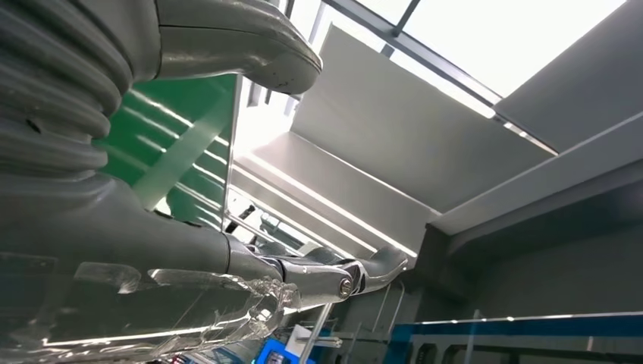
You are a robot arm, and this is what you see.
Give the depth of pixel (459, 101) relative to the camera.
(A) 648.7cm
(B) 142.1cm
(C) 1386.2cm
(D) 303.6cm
D
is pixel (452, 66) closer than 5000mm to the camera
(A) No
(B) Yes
B
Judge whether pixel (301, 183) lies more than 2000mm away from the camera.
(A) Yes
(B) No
A
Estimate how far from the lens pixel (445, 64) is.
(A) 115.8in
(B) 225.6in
A
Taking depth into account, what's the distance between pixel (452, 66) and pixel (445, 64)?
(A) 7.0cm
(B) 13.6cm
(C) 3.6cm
A
